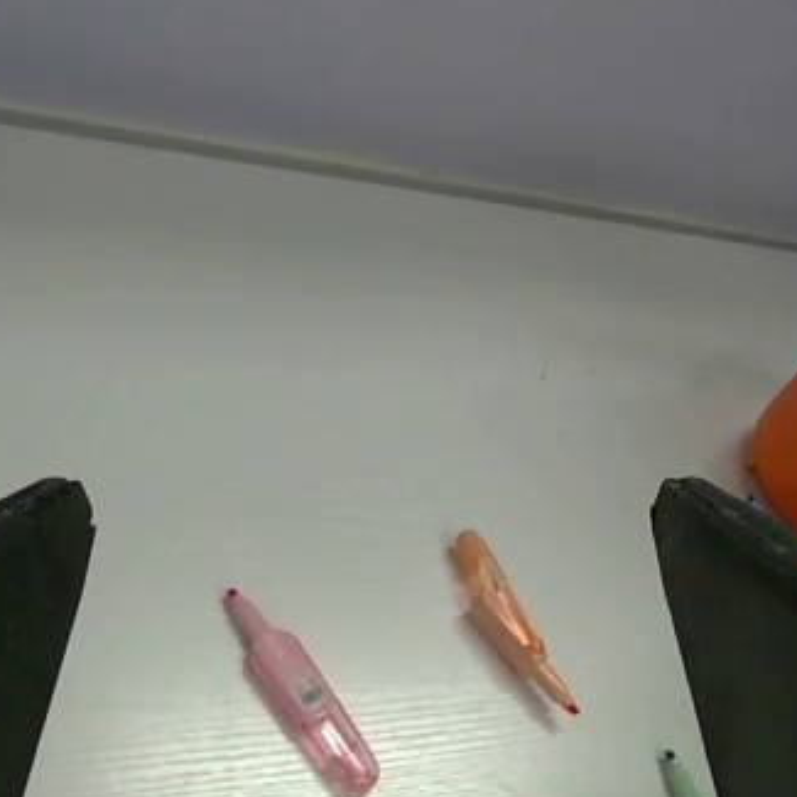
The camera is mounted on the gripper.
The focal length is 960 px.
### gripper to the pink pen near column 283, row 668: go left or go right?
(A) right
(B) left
B

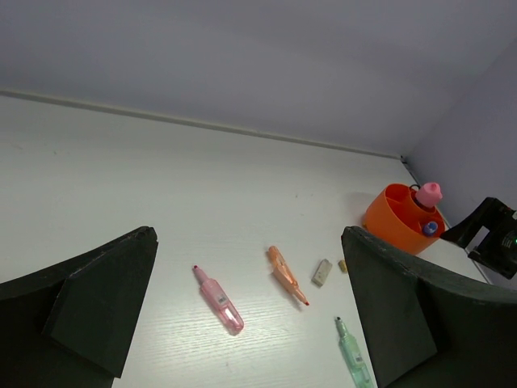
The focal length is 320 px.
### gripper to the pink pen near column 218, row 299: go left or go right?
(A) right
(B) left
B

